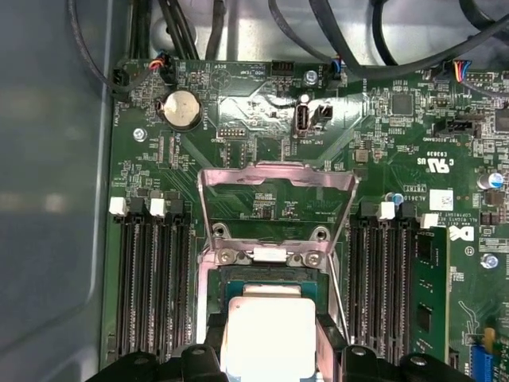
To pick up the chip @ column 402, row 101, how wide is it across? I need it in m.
0.012

